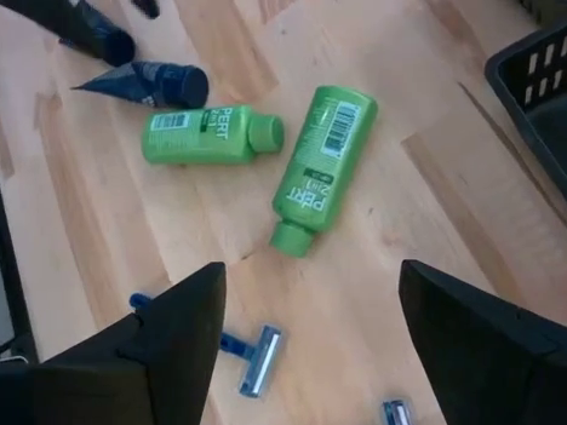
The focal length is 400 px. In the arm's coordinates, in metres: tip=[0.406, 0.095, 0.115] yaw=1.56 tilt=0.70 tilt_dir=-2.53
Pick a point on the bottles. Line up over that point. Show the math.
Bottles: pixel (316, 164)
Going straight down, the gripper lands at: (401, 287)
Error right in the image ≈ -0.037 m
Error up in the image ≈ 0.067 m
Image right, in the arm's axes = (cos(yaw), sin(yaw)) = (cos(1.56), sin(1.56)) = (0.011, 1.000)
Image up, in the arm's axes = (-sin(yaw), cos(yaw)) = (-1.000, 0.011)
Move = error right × image right + error up × image up = -0.037 × (0.011, 1.000) + 0.067 × (-1.000, 0.011) = (-0.067, -0.036) m
Goal = tip + move = (0.406, 0.095) + (-0.067, -0.036) = (0.339, 0.059) m
Distance to move = √((-0.067)² + (-0.036)²) = 0.076 m
Already lined up (within 0.02 m)? 0.076 ≥ 0.02, so no
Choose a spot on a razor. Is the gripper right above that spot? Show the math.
Razor: pixel (256, 356)
Going straight down, the gripper lands at: (401, 287)
Error right in the image ≈ -0.081 m
Error up in the image ≈ -0.039 m
Image right, in the arm's axes = (cos(yaw), sin(yaw)) = (cos(1.56), sin(1.56)) = (0.011, 1.000)
Image up, in the arm's axes = (-sin(yaw), cos(yaw)) = (-1.000, 0.011)
Move = error right × image right + error up × image up = -0.081 × (0.011, 1.000) + (-0.039) × (-1.000, 0.011) = (0.038, -0.081) m
Goal = tip + move = (0.406, 0.095) + (0.038, -0.081) = (0.444, 0.014) m
Distance to move = √(0.038² + (-0.081)²) = 0.089 m
Lined up (within 0.02 m)? 0.089 ≥ 0.02, so no
